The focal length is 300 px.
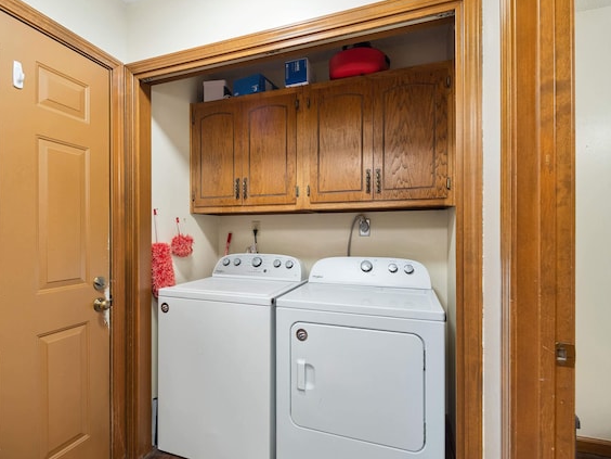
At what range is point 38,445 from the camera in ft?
3.79

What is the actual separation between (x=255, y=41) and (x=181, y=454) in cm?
216

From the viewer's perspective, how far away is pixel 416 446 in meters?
1.27

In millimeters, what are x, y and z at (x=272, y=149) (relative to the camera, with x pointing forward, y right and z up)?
(1960, -223, 528)

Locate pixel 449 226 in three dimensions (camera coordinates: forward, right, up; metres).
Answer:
(1.90, 0.89, 0.02)

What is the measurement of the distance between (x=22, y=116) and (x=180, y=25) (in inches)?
33.0

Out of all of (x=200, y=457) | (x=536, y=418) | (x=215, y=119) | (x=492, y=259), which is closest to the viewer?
(x=536, y=418)

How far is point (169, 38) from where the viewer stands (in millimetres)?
1494

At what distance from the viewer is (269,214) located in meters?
2.31

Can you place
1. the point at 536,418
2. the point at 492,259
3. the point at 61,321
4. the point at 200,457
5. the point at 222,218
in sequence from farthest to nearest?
the point at 222,218, the point at 200,457, the point at 61,321, the point at 492,259, the point at 536,418

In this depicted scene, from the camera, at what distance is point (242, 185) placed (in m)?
2.02

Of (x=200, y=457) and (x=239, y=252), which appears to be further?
(x=239, y=252)

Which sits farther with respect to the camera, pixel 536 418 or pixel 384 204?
pixel 384 204

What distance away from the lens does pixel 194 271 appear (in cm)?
210

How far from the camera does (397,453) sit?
1293mm

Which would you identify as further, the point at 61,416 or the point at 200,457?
the point at 200,457

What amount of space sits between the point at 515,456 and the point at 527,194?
2.47 ft

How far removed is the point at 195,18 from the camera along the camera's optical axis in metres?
1.45

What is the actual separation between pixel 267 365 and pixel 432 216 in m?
1.39

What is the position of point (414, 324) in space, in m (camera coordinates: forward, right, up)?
(1.29, 0.46, -0.41)

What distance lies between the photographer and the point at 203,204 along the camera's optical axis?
2.09 m

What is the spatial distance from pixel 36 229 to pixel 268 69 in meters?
1.88

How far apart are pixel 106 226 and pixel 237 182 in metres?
0.84
